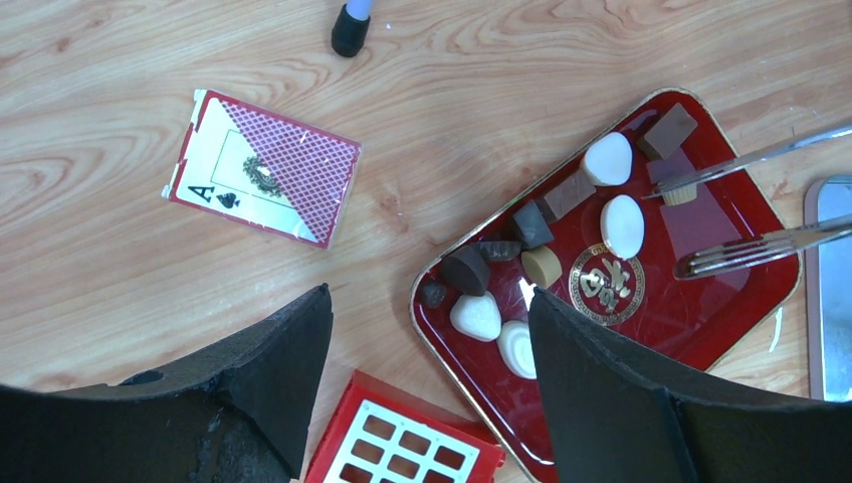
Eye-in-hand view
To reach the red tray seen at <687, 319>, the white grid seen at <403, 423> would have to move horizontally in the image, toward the right.
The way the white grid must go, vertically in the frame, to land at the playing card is up.
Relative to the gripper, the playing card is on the left.
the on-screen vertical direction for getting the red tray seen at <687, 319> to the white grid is down
